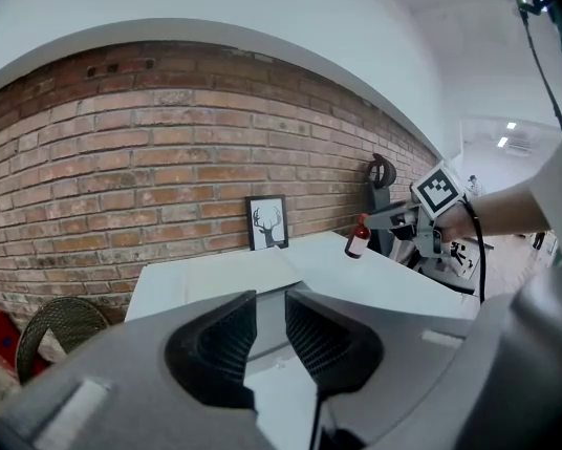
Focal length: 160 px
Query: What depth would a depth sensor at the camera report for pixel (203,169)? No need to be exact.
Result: ~430 millimetres.
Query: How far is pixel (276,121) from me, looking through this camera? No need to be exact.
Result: ~491 millimetres.
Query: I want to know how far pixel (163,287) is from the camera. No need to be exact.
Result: ~347 millimetres.
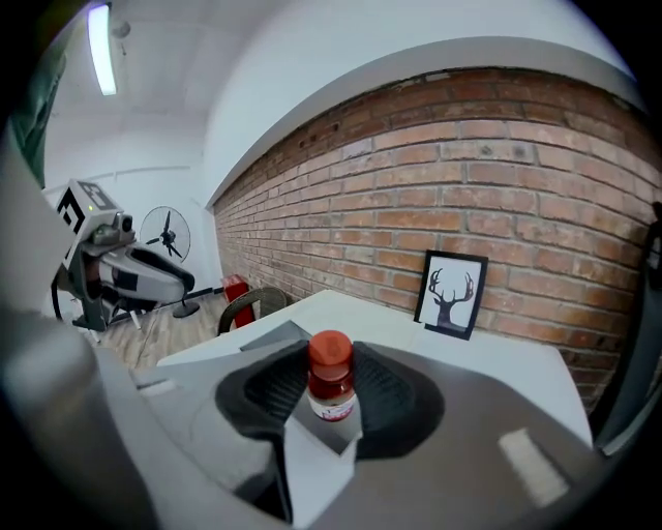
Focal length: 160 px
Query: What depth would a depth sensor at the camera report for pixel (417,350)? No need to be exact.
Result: ~296 millimetres.
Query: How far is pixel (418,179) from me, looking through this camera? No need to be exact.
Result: ~350 millimetres.
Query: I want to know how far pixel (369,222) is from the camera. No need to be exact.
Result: ~472 millimetres.
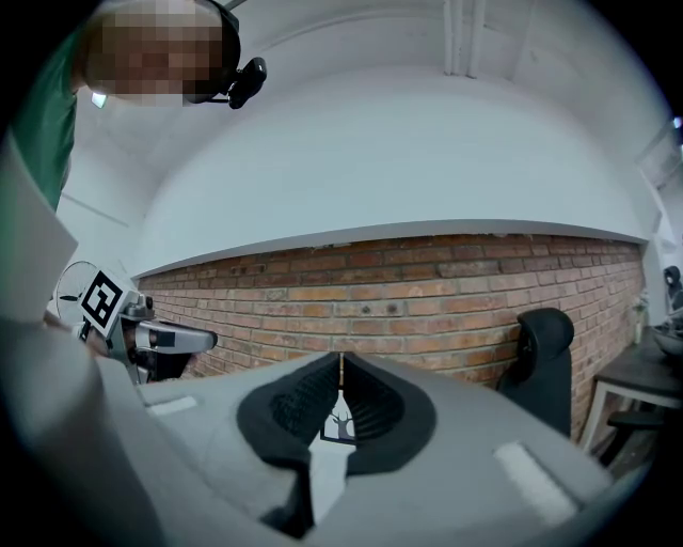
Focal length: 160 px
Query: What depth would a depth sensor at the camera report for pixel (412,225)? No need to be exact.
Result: ~432 millimetres.
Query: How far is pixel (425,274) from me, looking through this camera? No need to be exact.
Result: ~504 millimetres.
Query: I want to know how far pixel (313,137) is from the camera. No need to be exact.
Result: ~614 millimetres.
